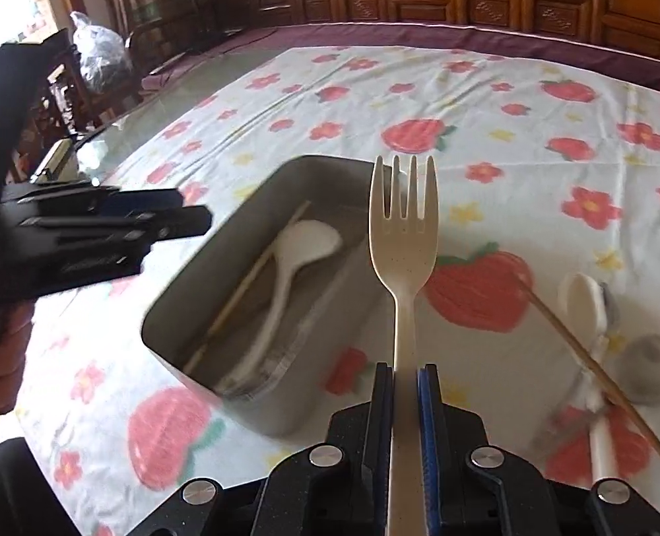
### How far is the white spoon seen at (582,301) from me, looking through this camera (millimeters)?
The white spoon seen at (582,301) lies at roughly 229 mm from the camera.

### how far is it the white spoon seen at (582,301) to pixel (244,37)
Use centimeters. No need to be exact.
The distance from the white spoon seen at (582,301) to pixel (244,37) is 173 cm.

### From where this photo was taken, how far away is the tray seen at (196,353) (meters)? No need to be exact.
The estimated depth of the tray seen at (196,353) from the camera is 0.30 m.

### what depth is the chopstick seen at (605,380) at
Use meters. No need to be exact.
From the lens, the chopstick seen at (605,380) is about 0.19 m away.

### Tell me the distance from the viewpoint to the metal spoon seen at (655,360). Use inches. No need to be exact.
The metal spoon seen at (655,360) lies at roughly 7 in from the camera.

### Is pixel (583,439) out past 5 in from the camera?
yes

